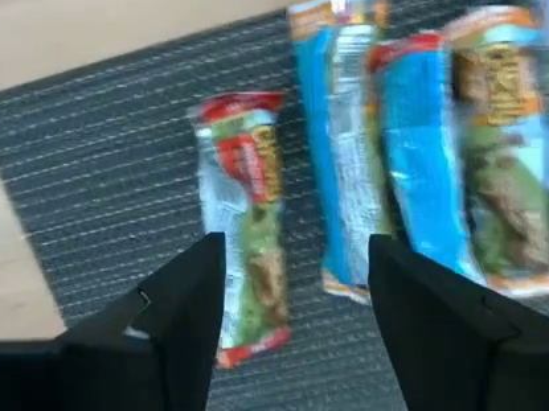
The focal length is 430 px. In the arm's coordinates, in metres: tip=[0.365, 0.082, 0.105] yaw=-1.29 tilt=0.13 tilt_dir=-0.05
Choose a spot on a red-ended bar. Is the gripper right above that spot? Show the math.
Red-ended bar: at (244, 221)
Spot straight below the gripper: (274, 182)
Gap right in the image ≈ -0.014 m
Gap up in the image ≈ -0.018 m
Image right, in the arm's axes = (cos(yaw), sin(yaw)) = (cos(-1.29), sin(-1.29)) = (0.277, -0.961)
Image up, in the arm's axes = (-sin(yaw), cos(yaw)) = (0.961, 0.277)
Move = gap right × image right + gap up × image up = -0.014 × (0.277, -0.961) + (-0.018) × (0.961, 0.277) = (-0.021, 0.008) m
Goal = tip + move = (0.365, 0.082) + (-0.021, 0.008) = (0.344, 0.090) m
Length of the move = √((-0.021)² + 0.008²) = 0.022 m
Lined up (within 0.02 m)? 0.022 ≥ 0.02, so no
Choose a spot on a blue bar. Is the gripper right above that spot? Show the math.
Blue bar: at (340, 146)
Spot straight below the gripper: (274, 182)
Gap right in the image ≈ 0.027 m
Gap up in the image ≈ 0.016 m
Image right, in the arm's axes = (cos(yaw), sin(yaw)) = (cos(-1.29), sin(-1.29)) = (0.277, -0.961)
Image up, in the arm's axes = (-sin(yaw), cos(yaw)) = (0.961, 0.277)
Move = gap right × image right + gap up × image up = 0.027 × (0.277, -0.961) + 0.016 × (0.961, 0.277) = (0.023, -0.022) m
Goal = tip + move = (0.365, 0.082) + (0.023, -0.022) = (0.388, 0.060) m
Length of the move = √(0.023² + (-0.022)²) = 0.032 m
Lined up (within 0.02 m)? 0.032 ≥ 0.02, so no
